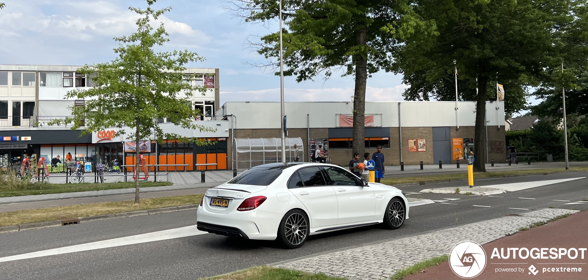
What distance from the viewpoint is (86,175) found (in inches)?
946

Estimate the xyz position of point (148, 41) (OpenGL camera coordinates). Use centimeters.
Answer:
(-442, 299, -1329)

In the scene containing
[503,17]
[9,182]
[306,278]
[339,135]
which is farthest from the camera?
[339,135]

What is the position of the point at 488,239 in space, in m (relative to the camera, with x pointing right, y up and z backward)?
(2.98, -1.54, -6.71)

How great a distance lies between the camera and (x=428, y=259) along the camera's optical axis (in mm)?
5590

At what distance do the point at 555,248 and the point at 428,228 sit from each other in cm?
274

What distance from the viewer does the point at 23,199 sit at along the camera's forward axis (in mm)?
15242

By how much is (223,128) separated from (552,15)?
23604 millimetres

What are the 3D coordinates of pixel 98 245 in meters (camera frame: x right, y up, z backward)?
(-3.45, -1.87, -7.71)

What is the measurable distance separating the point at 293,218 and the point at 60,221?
6.67 metres

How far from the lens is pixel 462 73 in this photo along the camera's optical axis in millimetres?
25641

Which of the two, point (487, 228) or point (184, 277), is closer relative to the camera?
point (184, 277)

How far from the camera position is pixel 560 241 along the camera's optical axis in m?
6.69

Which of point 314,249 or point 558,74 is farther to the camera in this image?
point 558,74

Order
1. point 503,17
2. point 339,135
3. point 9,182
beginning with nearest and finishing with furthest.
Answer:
point 9,182 < point 503,17 < point 339,135

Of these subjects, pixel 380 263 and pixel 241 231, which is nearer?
pixel 380 263

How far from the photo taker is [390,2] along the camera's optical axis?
19.6m

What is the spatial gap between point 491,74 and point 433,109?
51.7 ft

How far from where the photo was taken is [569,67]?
2805 cm

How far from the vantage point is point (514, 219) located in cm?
876

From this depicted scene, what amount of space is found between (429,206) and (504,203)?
228 cm

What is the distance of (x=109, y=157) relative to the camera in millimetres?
38750

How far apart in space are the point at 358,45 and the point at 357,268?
15.0m
